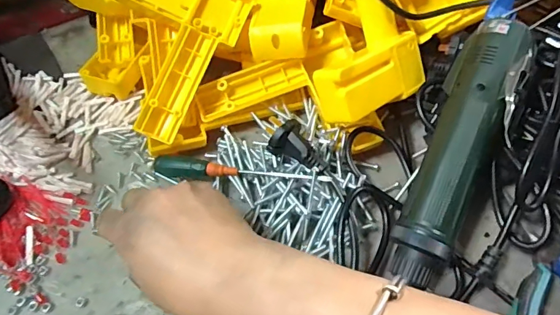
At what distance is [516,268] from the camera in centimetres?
32.7

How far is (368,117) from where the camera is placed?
1.225ft

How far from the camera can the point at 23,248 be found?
1.101 ft

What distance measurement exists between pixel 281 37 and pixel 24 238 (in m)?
0.26

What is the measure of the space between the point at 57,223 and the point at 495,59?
359mm

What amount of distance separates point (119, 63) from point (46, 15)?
134mm

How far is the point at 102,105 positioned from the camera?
420 millimetres

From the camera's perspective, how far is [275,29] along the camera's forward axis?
364 mm

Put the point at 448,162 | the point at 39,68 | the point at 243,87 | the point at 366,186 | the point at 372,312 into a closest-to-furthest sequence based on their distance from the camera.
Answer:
the point at 372,312 < the point at 448,162 < the point at 366,186 < the point at 243,87 < the point at 39,68

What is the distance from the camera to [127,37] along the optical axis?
16.82 inches

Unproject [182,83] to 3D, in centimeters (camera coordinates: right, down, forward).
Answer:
(-8.3, -6.3, 37.0)

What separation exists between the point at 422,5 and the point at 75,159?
0.34 metres

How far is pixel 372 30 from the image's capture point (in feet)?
1.16

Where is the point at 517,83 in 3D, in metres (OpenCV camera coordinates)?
(0.165, -0.052, 0.305)

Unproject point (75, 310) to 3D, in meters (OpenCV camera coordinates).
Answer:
(-0.147, 0.110, 0.318)

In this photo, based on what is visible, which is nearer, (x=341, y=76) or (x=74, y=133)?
(x=341, y=76)

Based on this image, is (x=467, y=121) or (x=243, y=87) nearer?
(x=467, y=121)

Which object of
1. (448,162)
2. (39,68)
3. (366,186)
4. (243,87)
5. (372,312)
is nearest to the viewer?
(372,312)

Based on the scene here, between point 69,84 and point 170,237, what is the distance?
0.26 m

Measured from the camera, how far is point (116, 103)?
419 millimetres

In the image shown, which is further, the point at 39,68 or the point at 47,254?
the point at 39,68

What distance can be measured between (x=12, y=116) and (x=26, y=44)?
0.10 m

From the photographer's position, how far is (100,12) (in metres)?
0.43
